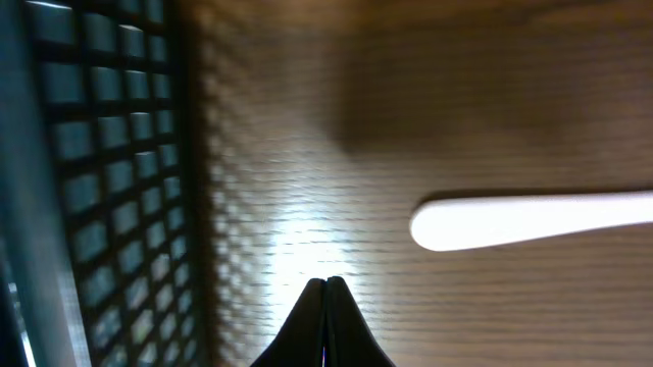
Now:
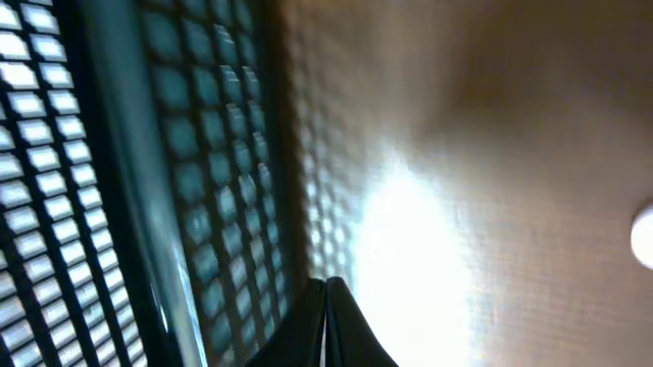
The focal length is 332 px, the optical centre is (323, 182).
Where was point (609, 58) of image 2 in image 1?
[370, 94]
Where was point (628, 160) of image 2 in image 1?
[401, 173]
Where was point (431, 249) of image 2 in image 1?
[270, 269]
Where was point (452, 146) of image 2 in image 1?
[268, 175]
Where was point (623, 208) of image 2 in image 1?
[407, 212]
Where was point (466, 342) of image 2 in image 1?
hidden
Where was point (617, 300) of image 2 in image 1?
[420, 287]
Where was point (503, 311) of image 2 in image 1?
hidden
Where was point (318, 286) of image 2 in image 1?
on the gripper
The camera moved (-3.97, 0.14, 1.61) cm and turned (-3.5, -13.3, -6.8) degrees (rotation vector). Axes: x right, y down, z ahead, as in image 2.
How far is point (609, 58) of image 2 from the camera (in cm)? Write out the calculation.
Match in image 1: (370, 94)
Lens distortion: small
Without the rotation = (370, 94) rotated by (3.5, 13.3, 6.8) degrees = (467, 77)
Disparity in x = 467 − 609 = -142 px
Pixels from centre = 467 − 323 = 144 px
Depth = (focal length × move right − pixels from centre × move ahead) ÷ disparity = (332 × (-3.97) − 144 × 1.61) ÷ (-142) = (-1318.04 − 231.84) ÷ (-142) = -1549.88 ÷ (-142) = 10.9 cm
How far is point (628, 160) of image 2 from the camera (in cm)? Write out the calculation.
Match in image 1: (401, 173)
Lens distortion: small
Without the rotation = (401, 173) rotated by (3.5, 13.3, 6.8) degrees = (491, 166)
Disparity in x = 491 − 628 = -137 px
Pixels from centre = 491 − 323 = 168 px
Depth = (focal length × move right − pixels from centre × move ahead) ÷ disparity = (332 × (-3.97) − 168 × 1.61) ÷ (-137) = (-1318.04 − 270.48) ÷ (-137) = -1588.52 ÷ (-137) = 11.6 cm
